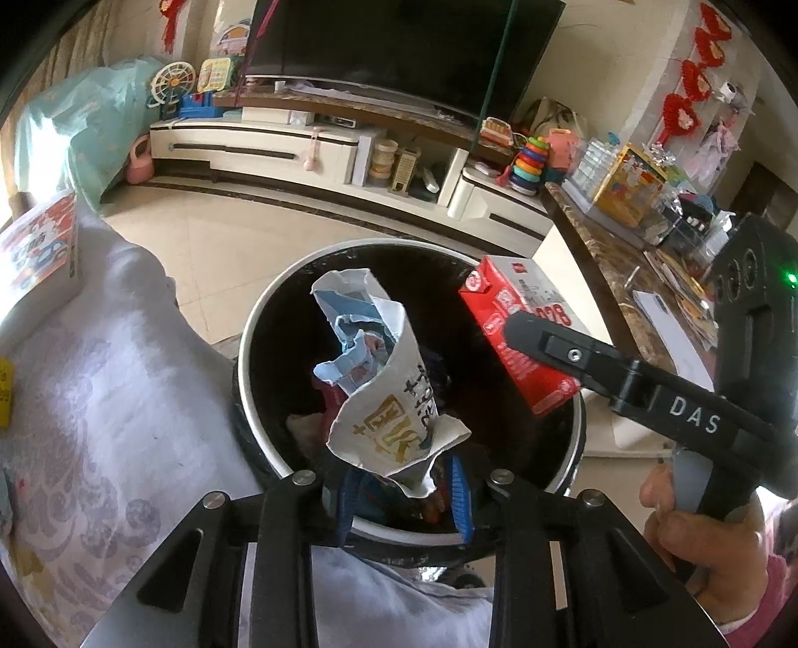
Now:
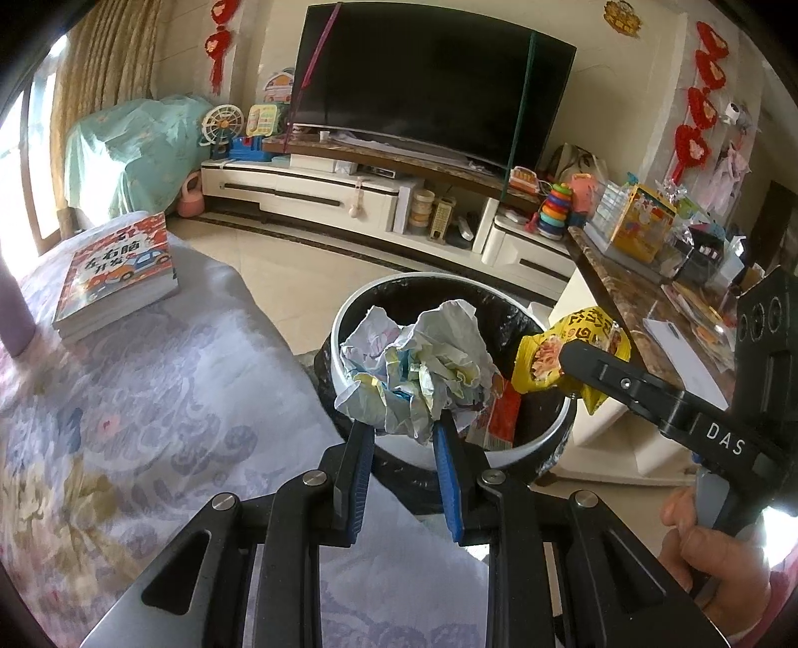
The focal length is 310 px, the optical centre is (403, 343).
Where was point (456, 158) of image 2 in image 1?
[423, 106]
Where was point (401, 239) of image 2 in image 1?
[360, 191]
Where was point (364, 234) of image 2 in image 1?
[321, 187]
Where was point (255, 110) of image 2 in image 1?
[207, 65]
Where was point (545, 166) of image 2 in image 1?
[520, 118]
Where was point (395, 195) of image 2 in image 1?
[354, 145]
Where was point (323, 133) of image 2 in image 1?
[278, 84]
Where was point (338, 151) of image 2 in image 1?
[293, 101]
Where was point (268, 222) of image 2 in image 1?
[219, 181]
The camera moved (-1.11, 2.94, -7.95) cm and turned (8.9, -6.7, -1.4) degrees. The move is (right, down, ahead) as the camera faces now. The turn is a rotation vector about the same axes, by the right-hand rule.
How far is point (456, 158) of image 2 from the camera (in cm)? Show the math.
Match in image 1: (423, 106)
Lens distortion: too large to triangulate
Depth by eye ≈ 113.4 cm
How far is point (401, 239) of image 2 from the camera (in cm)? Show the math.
Match in image 1: (360, 191)
Lens distortion: too large to triangulate
Depth by eye ≈ 123.4 cm
